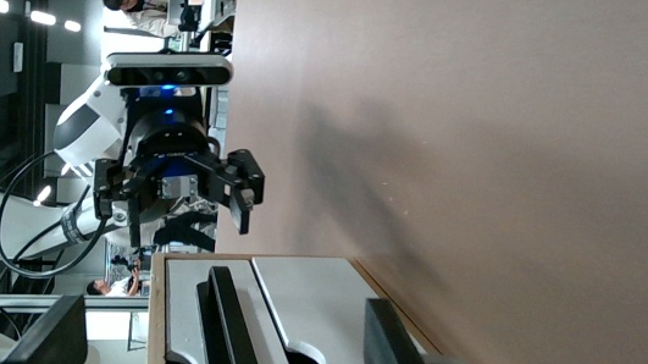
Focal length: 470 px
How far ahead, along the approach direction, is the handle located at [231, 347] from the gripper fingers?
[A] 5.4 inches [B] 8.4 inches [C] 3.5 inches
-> C
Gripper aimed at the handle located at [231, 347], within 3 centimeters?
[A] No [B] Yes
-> A
